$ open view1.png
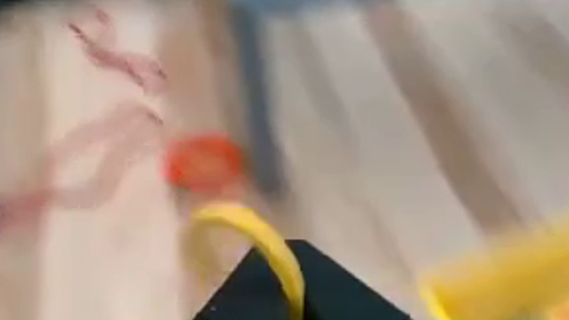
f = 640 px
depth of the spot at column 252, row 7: 30.6 cm
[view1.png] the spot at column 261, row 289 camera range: 8.3 cm
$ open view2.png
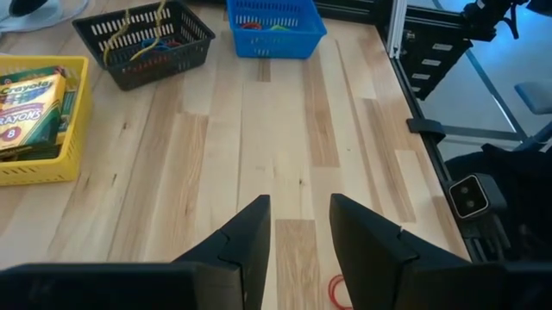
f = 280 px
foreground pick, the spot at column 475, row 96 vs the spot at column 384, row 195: the spot at column 384, row 195
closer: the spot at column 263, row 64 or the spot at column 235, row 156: the spot at column 235, row 156
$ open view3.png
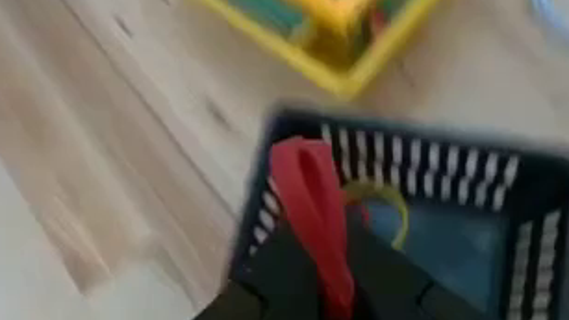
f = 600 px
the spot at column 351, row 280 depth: 7.8 cm
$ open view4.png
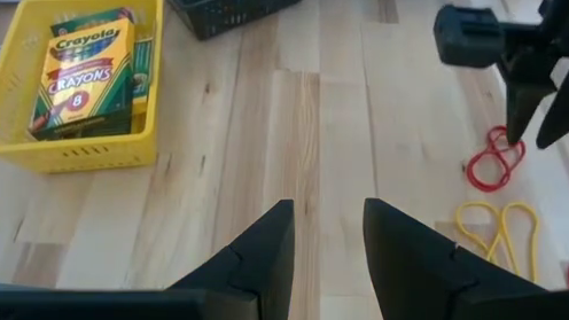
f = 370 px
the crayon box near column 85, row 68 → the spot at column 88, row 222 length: 11.8 cm
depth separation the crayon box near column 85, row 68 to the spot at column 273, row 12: 10.3 cm
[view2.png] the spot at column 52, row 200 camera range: 28.8 cm
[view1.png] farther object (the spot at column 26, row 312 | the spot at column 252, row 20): the spot at column 26, row 312
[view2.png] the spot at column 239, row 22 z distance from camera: 50.6 cm
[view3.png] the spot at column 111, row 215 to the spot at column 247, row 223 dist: 9.7 cm
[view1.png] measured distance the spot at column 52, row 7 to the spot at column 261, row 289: 59.3 cm
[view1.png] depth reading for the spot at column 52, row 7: 60.5 cm
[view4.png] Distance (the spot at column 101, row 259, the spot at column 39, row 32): 19.9 cm
